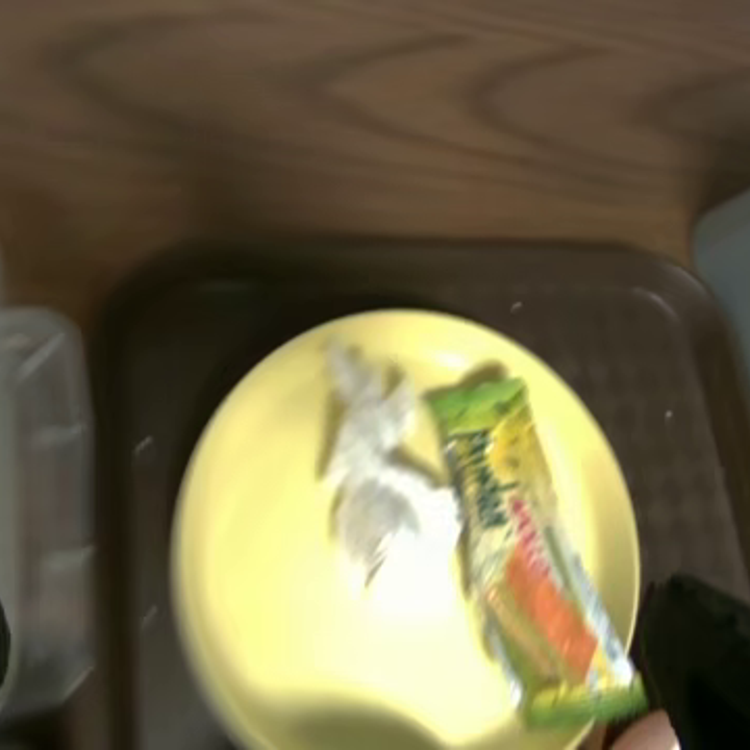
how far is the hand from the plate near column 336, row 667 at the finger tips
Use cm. 17.3 cm
